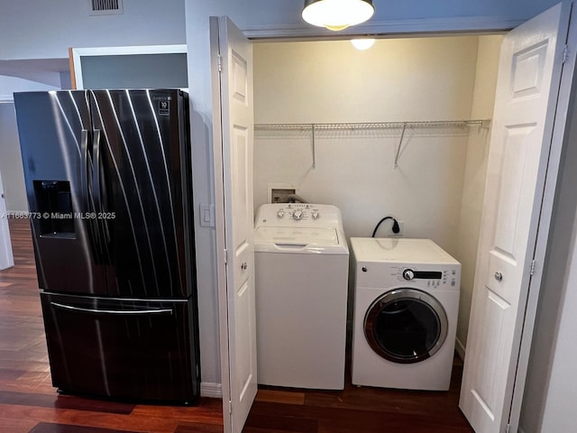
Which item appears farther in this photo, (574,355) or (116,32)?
(116,32)

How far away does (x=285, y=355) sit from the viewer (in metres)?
2.09

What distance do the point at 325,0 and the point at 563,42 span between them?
0.96 m

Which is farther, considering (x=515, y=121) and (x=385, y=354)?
(x=385, y=354)

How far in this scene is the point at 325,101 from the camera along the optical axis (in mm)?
2564

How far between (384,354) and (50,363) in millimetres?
2124

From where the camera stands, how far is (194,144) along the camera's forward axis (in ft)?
5.84

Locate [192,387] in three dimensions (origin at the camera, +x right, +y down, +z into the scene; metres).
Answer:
(-0.59, 1.04, 1.96)

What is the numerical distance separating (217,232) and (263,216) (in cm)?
105

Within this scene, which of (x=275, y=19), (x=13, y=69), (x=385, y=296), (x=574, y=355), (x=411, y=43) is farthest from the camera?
(x=13, y=69)

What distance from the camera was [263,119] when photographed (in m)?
2.65

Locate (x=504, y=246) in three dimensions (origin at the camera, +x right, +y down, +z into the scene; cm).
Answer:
(104, 15, 154)

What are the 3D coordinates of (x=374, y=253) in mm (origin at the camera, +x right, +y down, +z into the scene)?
(570, 248, 2121)

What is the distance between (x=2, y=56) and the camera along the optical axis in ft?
8.21

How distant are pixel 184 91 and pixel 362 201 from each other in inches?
63.0

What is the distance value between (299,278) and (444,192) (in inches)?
56.4

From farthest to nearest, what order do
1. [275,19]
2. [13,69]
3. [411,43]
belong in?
[13,69]
[411,43]
[275,19]

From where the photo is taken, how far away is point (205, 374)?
80.2 inches

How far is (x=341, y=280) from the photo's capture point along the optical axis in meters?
1.96

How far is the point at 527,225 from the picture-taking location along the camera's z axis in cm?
137

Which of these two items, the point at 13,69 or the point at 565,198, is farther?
the point at 13,69

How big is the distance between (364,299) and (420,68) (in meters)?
1.77

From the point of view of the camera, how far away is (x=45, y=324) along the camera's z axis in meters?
1.97
